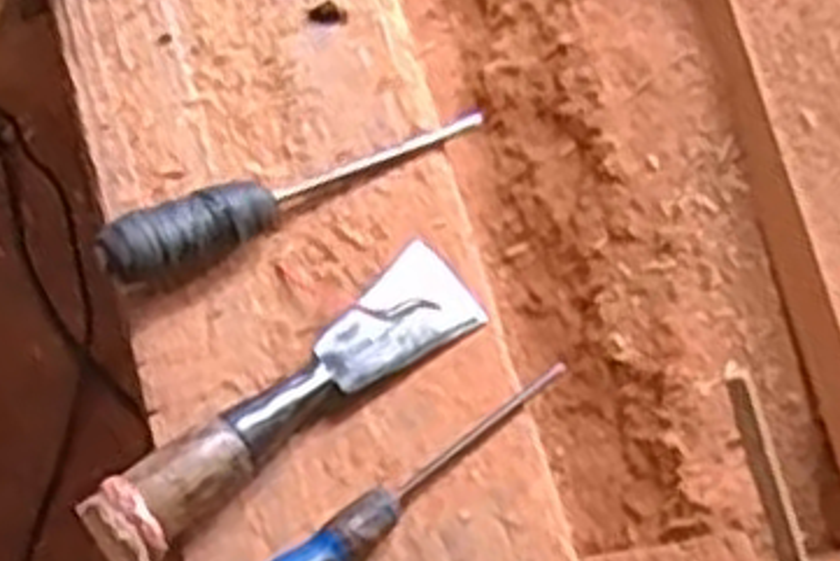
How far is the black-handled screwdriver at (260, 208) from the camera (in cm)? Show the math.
Opposite edges: (97, 249), (482, 126)
Physical size across the line of sight ≈ 22.2 cm
Apparent size = √((482 − 97)² + (249 − 126)²) = 404 px
Focal length ≈ 1410 px
Depth = focal length × physical size ÷ apparent size = 1410 × 22.2 ÷ 404 = 77.5 cm
